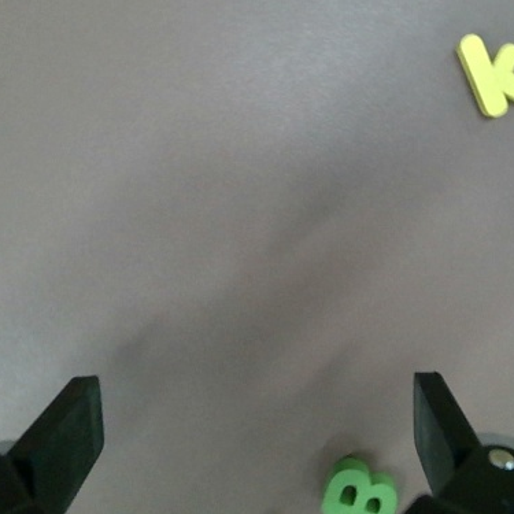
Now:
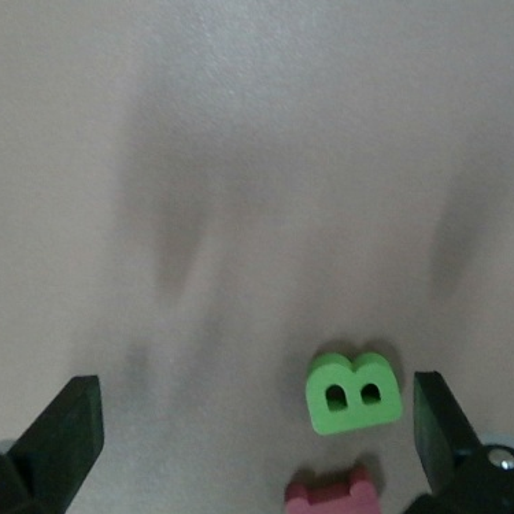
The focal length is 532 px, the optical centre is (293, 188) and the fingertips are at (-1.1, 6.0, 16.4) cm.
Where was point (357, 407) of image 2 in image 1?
[360, 508]
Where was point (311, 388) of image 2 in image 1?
[334, 481]
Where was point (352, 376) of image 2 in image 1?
[368, 487]
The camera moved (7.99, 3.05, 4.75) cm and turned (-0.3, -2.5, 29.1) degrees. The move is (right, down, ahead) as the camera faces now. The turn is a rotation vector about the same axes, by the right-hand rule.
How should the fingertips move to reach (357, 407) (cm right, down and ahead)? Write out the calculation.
Match in image 1: (360, 508)
Lens distortion: small
Corrected for the turn = (360, 508) rotated by (0.3, 2.5, -29.1) degrees = (531, 429)
Disparity in x = 531 - 357 = 174 px
Pixels from centre = 531 - 293 = 238 px
Depth = (focal length * move right - pixels from centre * move ahead) / disparity = (532 * 7.99 - 238 * 4.75) / 174 = (4250.68 - 1130.5) / 174 = 3120.18 / 174 = 17.9 cm
Right of the camera = (x - centre x) * depth / focal length = (357 - 293) * 17.9 / 532 = 2.2 cm
Down from the camera = (y - centre y) * depth / focal length = (407 - 188) * 17.9 / 532 = 7.4 cm
From the fingertips = (right, down, depth) - fingertips = (2.2, 7.4, 17.9) - (-1.1, 6.0, 16.4) = (3.3, 1.4, 1.5) cm
Between the fingers? maybe
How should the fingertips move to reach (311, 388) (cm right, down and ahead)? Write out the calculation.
Match in image 1: (334, 481)
Lens distortion: small
Corrected for the turn = (334, 481) rotated by (0.3, 2.5, -29.1) degrees = (494, 417)
Disparity in x = 494 - 311 = 183 px
Pixels from centre = 494 - 293 = 201 px
Depth = (focal length * move right - pixels from centre * move ahead) / disparity = (532 * 7.99 - 201 * 4.75) / 183 = (4250.68 - 954.75) / 183 = 3295.93 / 183 = 18.0 cm
Right of the camera = (x - centre x) * depth / focal length = (311 - 293) * 18.0 / 532 = 0.6 cm
Down from the camera = (y - centre y) * depth / focal length = (388 - 188) * 18.0 / 532 = 6.8 cm
From the fingertips = (right, down, depth) - fingertips = (0.6, 6.8, 18.0) - (-1.1, 6.0, 16.4) = (1.7, 0.8, 1.6) cm
Between the fingers? maybe
